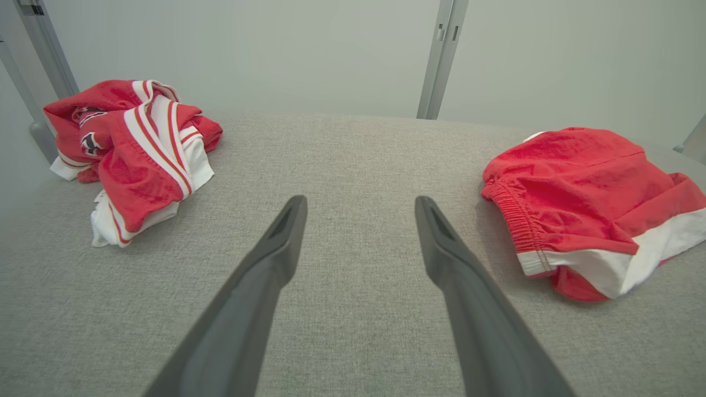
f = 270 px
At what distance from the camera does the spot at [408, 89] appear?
0.658 m
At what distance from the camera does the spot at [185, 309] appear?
0.173 m
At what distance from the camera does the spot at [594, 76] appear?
0.647 m
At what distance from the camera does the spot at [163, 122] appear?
0.250 m
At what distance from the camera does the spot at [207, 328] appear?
0.060 m
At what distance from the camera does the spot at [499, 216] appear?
0.259 m
